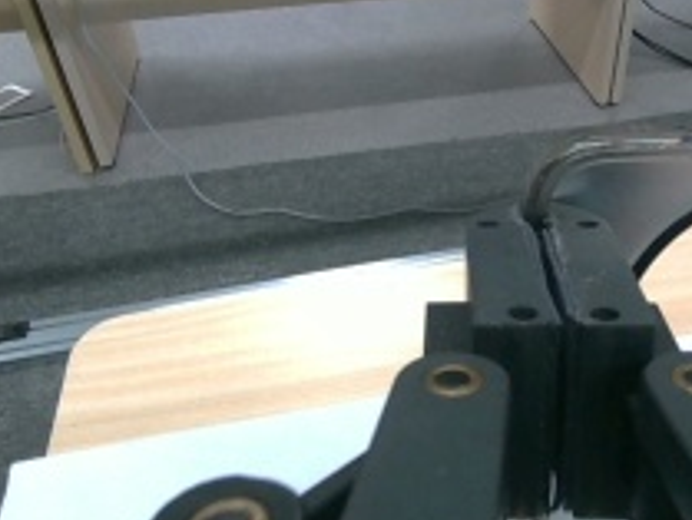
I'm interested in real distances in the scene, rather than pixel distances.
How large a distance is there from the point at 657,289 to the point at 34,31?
4.644ft

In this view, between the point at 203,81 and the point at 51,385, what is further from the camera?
the point at 203,81

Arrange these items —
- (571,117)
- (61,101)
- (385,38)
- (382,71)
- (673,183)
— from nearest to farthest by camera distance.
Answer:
(673,183) → (61,101) → (571,117) → (382,71) → (385,38)

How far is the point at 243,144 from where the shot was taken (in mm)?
1740

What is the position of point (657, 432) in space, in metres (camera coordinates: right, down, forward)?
(0.029, 0.016, 0.064)

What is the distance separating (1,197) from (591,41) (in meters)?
1.383

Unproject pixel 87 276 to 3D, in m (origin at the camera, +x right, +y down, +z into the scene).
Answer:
(-0.470, 0.028, 1.445)

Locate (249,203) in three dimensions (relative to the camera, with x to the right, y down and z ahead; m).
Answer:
(-0.193, -0.120, 1.560)

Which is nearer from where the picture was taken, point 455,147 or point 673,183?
point 673,183

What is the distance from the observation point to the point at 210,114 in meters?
1.859

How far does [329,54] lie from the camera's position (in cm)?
205.9

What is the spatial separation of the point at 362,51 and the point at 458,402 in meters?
2.078

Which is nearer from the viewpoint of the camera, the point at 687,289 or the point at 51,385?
the point at 687,289

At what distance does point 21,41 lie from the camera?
223.9 centimetres

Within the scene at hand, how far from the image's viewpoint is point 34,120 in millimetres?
1905

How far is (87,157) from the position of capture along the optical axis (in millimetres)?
1684

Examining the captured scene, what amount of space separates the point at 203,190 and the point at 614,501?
1.581 m

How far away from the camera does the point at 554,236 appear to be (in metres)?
0.099

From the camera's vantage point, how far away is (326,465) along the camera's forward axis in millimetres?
295

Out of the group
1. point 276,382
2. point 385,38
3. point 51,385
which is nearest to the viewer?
point 276,382

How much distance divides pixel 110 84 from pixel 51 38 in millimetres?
301

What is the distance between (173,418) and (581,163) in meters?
0.275

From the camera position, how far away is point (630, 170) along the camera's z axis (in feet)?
0.377
